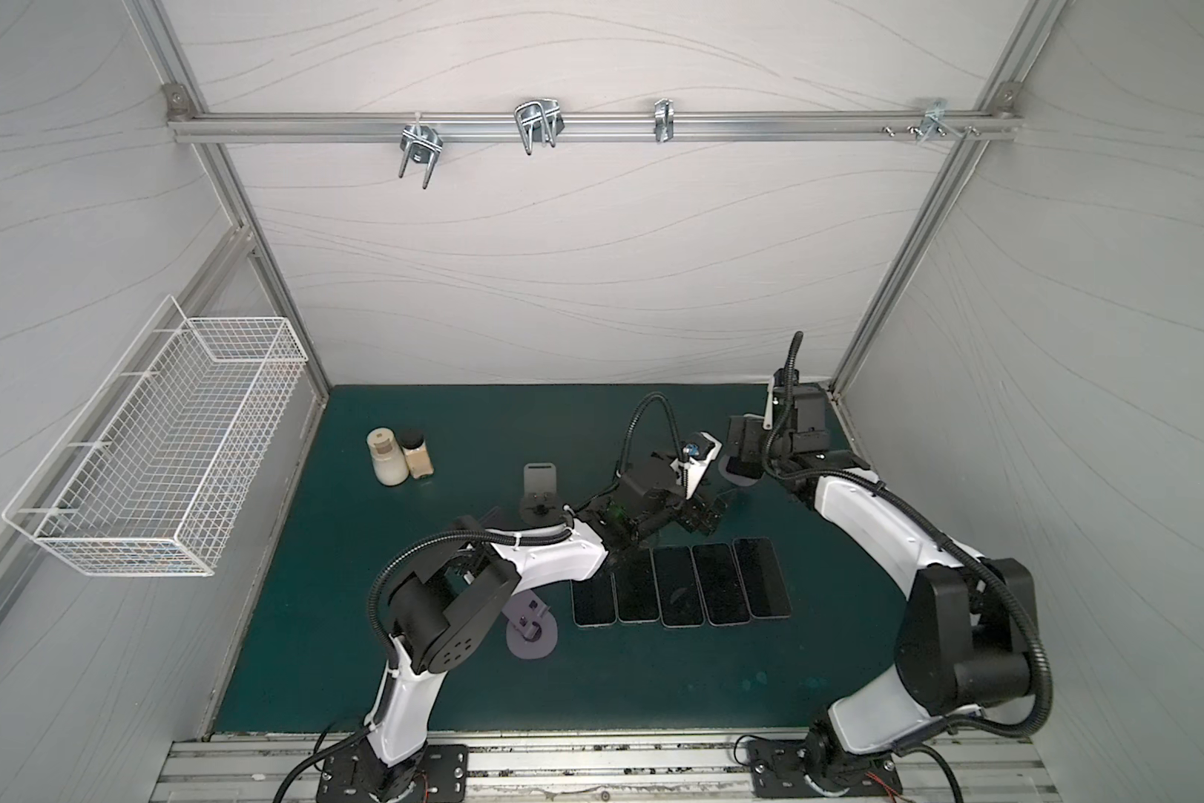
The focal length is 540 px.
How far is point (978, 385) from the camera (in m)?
0.873
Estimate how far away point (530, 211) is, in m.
0.936
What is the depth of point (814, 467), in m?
0.649
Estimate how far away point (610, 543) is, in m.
0.683
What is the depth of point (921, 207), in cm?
96.0
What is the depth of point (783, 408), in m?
0.699
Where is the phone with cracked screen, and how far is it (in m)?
(716, 567), 0.953 m
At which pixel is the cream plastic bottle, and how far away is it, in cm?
(391, 467), 105.3 cm
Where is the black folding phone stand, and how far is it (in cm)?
(630, 482), 68.5 cm
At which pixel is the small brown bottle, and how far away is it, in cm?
(415, 447), 101.6 cm
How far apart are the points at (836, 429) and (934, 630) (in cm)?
79.6
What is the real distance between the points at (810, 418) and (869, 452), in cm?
59.8
